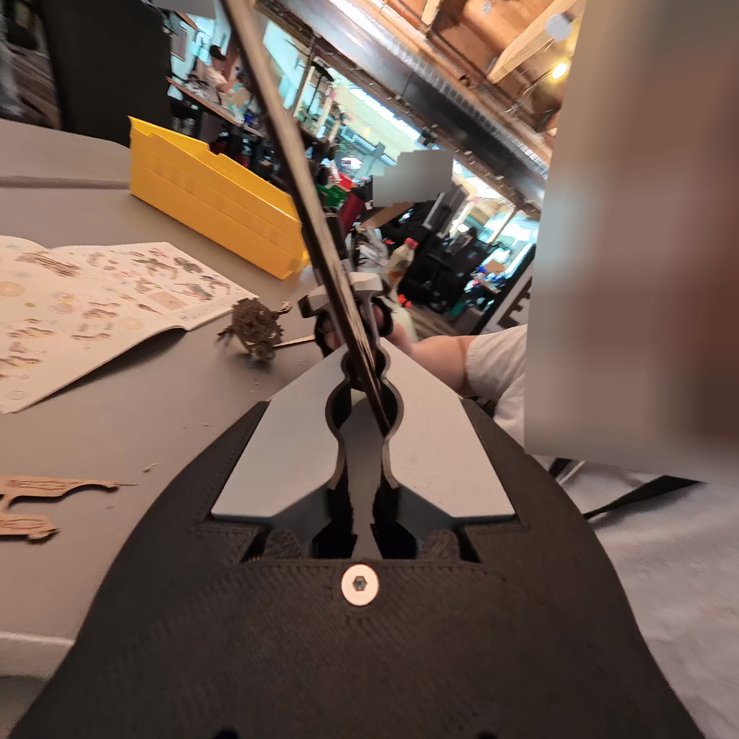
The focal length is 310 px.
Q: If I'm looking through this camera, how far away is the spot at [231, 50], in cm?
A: 435.2
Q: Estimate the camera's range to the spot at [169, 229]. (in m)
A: 0.463
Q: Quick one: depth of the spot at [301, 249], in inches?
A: 20.0
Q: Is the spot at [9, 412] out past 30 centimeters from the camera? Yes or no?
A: no
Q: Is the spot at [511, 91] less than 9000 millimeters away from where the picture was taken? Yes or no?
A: yes
